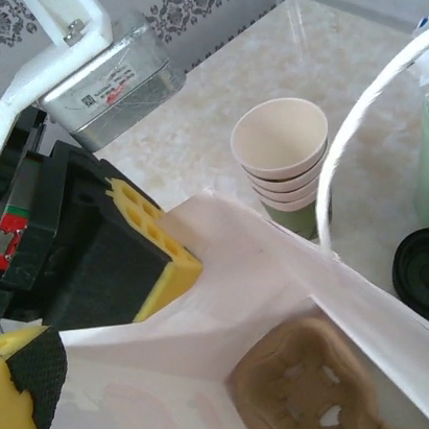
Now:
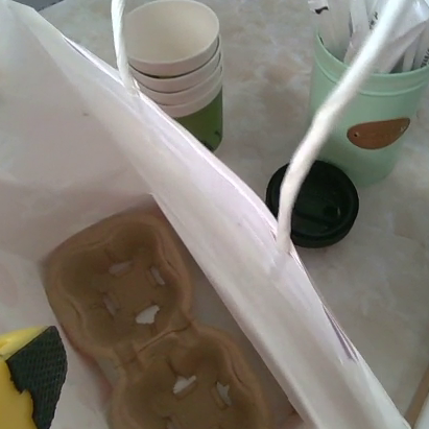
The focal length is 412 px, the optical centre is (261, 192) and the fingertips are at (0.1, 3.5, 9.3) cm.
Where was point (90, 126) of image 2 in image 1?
[264, 260]
